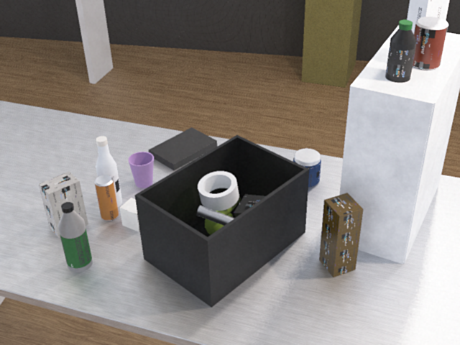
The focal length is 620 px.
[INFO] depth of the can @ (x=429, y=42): 1.44 meters
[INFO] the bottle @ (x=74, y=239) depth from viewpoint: 1.57 meters
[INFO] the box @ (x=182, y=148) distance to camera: 2.07 meters
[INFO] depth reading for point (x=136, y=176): 1.91 meters
